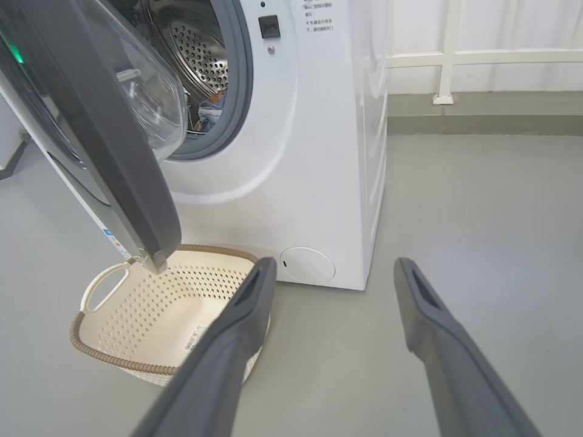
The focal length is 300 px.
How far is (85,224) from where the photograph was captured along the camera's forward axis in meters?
0.967

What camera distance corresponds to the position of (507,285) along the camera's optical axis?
513 millimetres

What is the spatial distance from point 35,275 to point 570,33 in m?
1.652

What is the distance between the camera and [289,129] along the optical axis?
0.379 m

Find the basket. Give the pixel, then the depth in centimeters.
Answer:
(137,312), 57.9 centimeters

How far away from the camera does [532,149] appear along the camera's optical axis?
84.8cm

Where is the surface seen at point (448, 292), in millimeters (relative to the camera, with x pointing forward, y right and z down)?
(530, 293, 139)

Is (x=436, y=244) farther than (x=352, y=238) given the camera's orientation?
Yes

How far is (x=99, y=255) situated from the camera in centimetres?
83.6

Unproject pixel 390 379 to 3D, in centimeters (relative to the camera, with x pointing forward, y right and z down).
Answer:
(43.8, 14.9, 24.5)

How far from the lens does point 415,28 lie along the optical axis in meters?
0.893

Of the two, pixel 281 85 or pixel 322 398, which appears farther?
pixel 322 398

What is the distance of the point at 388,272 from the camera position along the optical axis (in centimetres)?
59.3

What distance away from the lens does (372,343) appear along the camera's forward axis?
1.602 ft

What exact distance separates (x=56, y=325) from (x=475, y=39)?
1346 mm

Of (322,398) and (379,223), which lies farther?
(379,223)

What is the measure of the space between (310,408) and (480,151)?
0.885 meters

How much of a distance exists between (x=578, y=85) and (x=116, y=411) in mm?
1559
